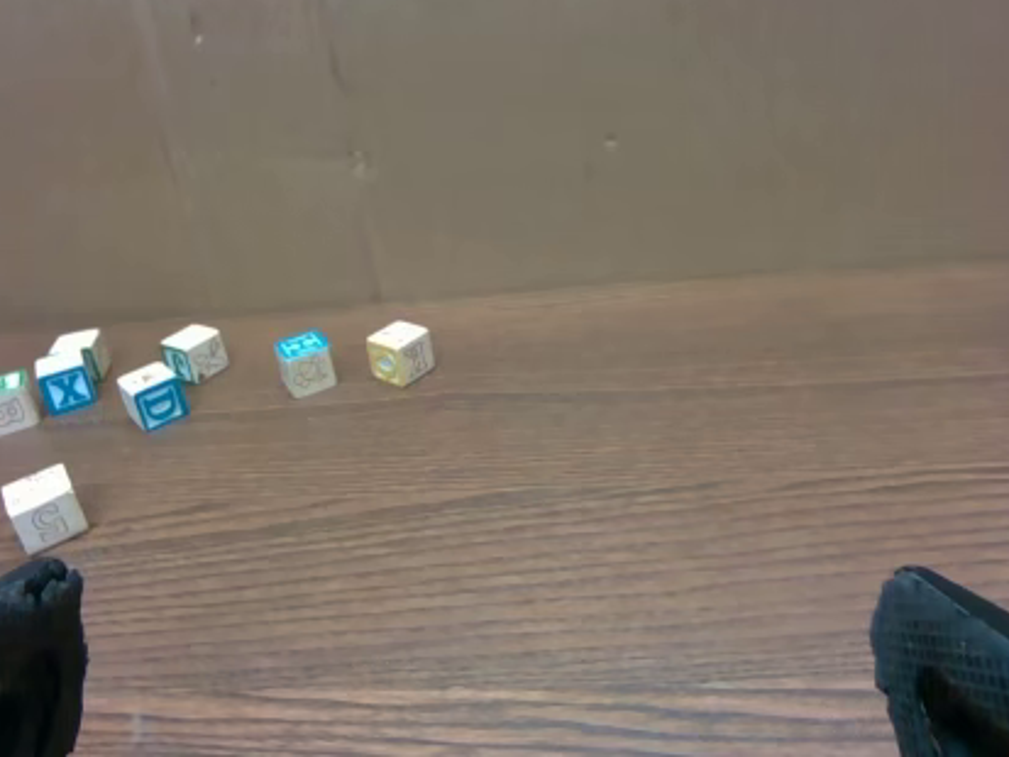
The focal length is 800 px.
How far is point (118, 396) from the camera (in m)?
0.55
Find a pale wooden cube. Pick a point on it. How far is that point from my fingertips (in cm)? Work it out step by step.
Where the fingertips would meet: pixel (494, 605), depth ≈ 9.5 cm
Pale wooden cube: pixel (45, 511), depth ≈ 40.1 cm
Ahead = object depth − fingertip depth = 40.1 − 9.5 = 30.6 cm
Right of the fingertips ≈ -23.0 cm
Down from the fingertips ≈ 6.6 cm
Distance = √(ahead² + right² + down²) = √(30.6² + (-23.0)² + 6.6²) = 38.8 cm
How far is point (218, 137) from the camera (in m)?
0.61
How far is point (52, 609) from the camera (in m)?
0.09
